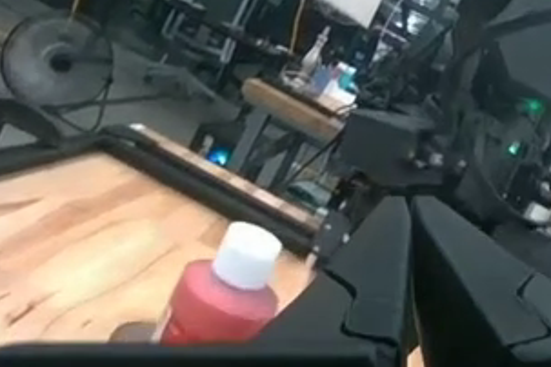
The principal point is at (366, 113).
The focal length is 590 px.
Question: Determine the 3D coordinates of the pink bottle in the camera frame, defined as x right, y down, z forward, and express them in mm.
Answer: (-63, 85, 258)

